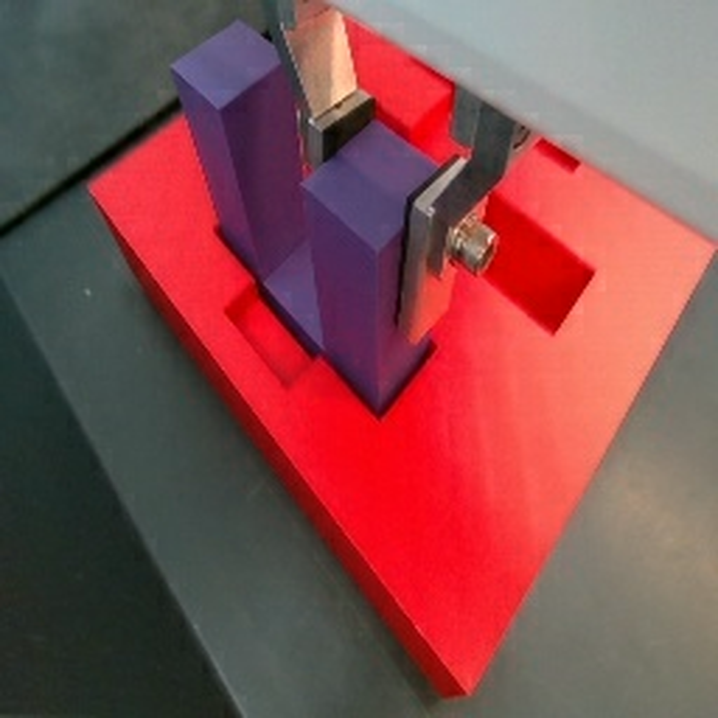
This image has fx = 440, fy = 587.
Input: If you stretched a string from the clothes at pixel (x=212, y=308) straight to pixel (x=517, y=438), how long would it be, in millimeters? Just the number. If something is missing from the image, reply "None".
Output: None
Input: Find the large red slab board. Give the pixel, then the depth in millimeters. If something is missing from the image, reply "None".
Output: (x=534, y=481), 149 millimeters
